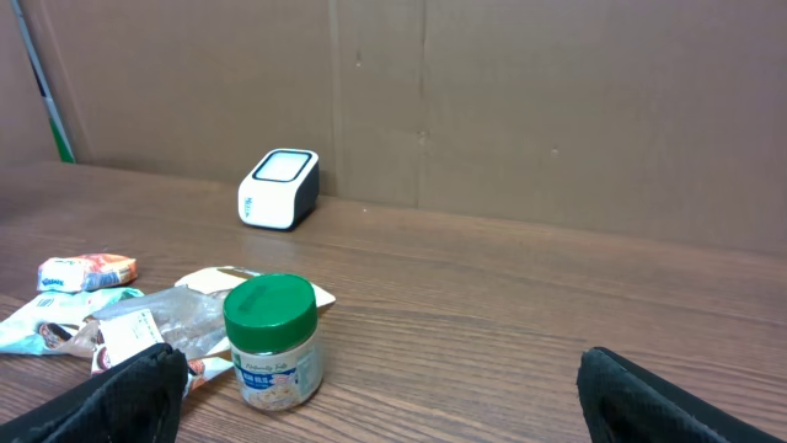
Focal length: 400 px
What is the current distance between the fingertips and the green-lidded jar?
A) 87.6 centimeters
B) 41.7 centimeters
C) 19.9 centimeters
C)
